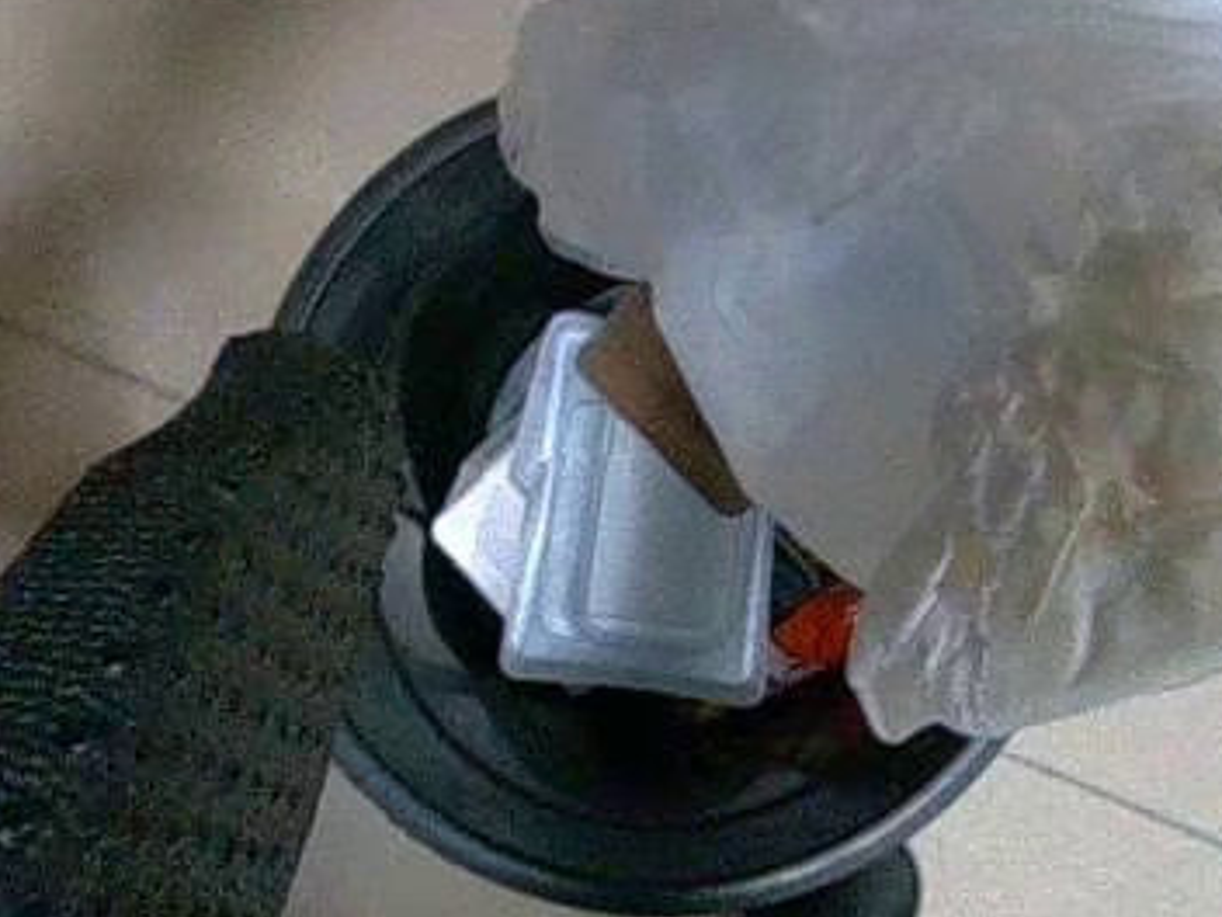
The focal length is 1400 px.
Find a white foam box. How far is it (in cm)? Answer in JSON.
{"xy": [637, 574], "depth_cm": 54.7}
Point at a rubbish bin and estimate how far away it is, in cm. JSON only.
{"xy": [373, 745], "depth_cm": 40.2}
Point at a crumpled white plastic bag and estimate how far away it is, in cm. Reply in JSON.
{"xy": [1053, 345], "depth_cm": 7.2}
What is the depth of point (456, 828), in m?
0.393
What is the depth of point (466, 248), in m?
0.483
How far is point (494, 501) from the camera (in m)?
0.566
